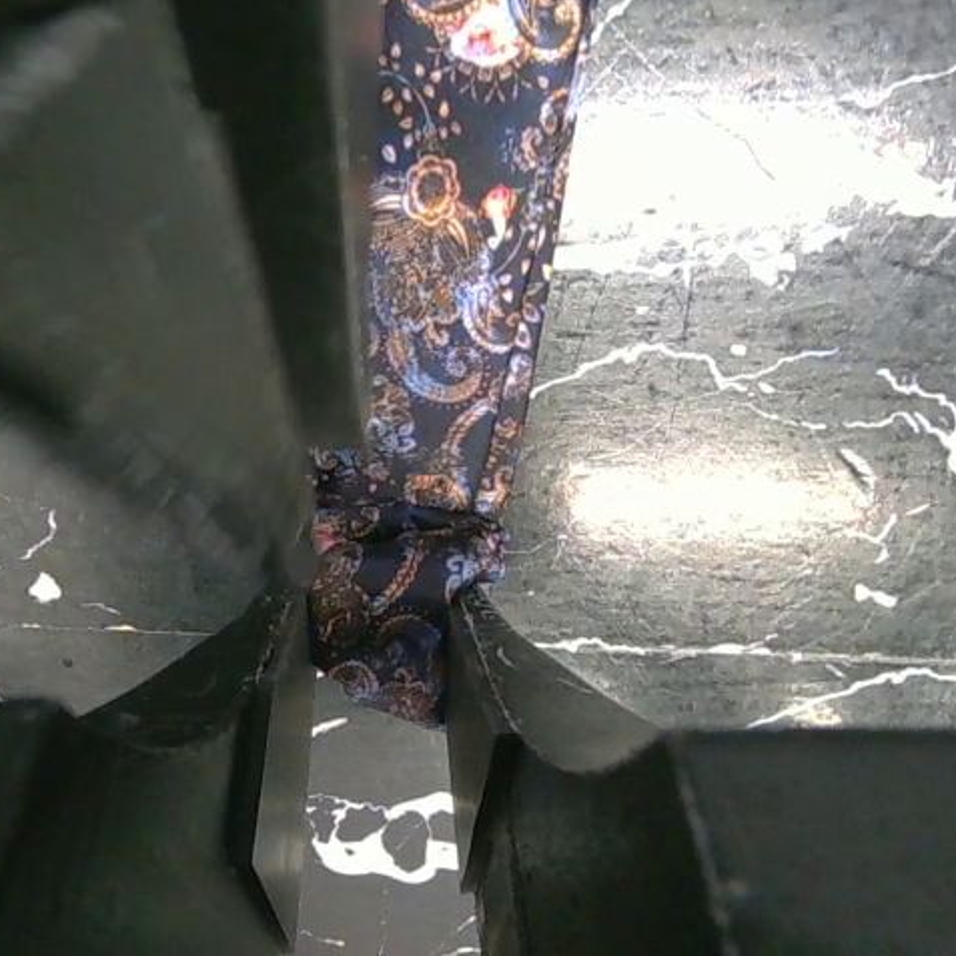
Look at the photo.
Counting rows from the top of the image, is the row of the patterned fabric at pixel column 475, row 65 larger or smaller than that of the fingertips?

The row number is smaller for the patterned fabric at pixel column 475, row 65.

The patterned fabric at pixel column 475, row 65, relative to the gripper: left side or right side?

Right, no doubt.

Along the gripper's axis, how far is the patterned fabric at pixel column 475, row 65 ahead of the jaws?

Approx. 1.5 in.

